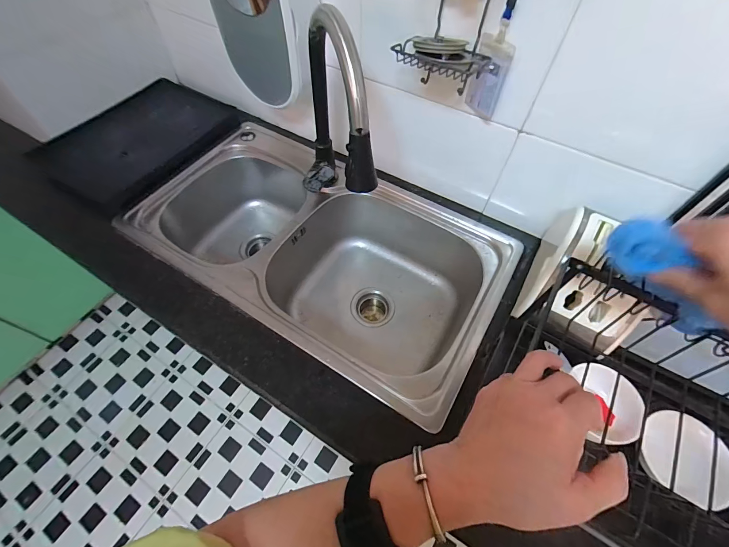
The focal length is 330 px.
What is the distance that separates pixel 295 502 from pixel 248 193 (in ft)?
2.657

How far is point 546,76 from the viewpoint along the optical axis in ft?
1.671

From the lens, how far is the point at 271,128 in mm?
954

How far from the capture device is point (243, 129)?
0.922m

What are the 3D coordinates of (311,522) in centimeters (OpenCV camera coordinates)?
(-4.0, 18.7, 24.7)

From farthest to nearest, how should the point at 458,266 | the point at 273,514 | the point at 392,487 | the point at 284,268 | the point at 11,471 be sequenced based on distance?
the point at 11,471
the point at 458,266
the point at 284,268
the point at 273,514
the point at 392,487

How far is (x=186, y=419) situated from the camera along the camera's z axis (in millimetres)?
1171

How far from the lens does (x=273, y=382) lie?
1.773ft

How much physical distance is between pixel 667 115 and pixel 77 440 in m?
1.758

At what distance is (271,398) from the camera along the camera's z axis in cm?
53.1

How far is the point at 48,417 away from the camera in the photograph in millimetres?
1141

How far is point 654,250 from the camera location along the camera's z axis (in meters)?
0.233

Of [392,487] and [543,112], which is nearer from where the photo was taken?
[392,487]

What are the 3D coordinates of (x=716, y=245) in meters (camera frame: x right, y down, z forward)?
(0.215, -0.017, 0.202)

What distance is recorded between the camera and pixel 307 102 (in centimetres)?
72.4

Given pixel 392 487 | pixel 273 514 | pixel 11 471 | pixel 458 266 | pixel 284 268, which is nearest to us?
pixel 392 487

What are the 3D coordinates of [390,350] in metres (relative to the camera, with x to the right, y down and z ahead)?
(0.062, 0.181, 0.774)

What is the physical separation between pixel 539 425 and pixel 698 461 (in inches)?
18.98

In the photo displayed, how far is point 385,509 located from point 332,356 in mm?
338

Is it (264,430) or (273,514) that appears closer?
(273,514)

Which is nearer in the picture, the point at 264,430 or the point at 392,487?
the point at 392,487

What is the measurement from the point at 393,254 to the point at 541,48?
529mm

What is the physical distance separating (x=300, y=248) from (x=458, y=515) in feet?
2.100
